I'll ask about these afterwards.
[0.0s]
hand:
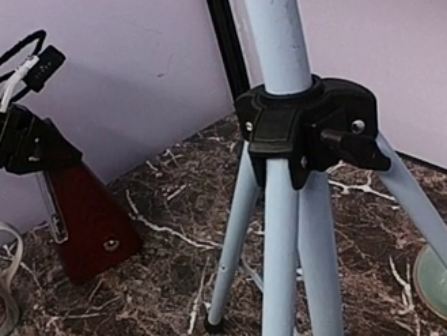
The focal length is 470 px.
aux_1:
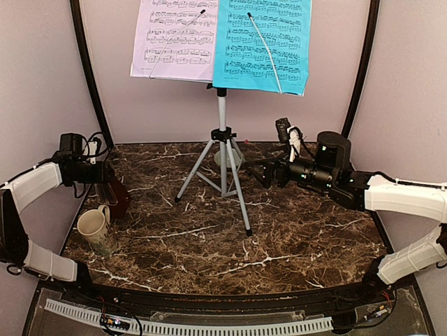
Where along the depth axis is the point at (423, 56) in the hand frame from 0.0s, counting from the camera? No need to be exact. 22 inches
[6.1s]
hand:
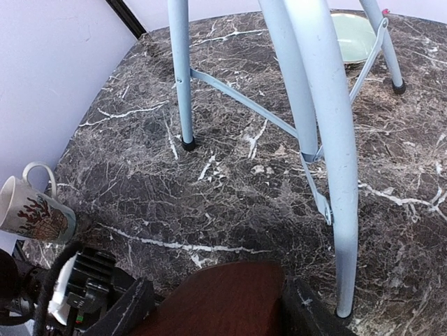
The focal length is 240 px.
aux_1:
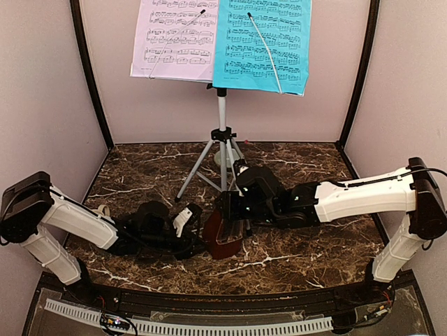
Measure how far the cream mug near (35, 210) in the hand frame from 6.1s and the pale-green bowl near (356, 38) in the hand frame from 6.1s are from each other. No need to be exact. 22 inches
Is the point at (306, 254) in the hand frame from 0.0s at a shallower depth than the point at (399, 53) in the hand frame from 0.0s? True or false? True
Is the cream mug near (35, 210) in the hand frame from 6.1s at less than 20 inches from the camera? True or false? True
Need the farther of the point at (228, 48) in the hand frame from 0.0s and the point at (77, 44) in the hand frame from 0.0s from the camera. The point at (228, 48) in the hand frame from 0.0s
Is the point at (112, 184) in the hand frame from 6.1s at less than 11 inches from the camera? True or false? False
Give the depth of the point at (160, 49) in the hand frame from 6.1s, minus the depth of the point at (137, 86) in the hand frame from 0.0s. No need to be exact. -11 inches
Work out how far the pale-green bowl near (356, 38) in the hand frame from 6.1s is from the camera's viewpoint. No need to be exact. 10 inches
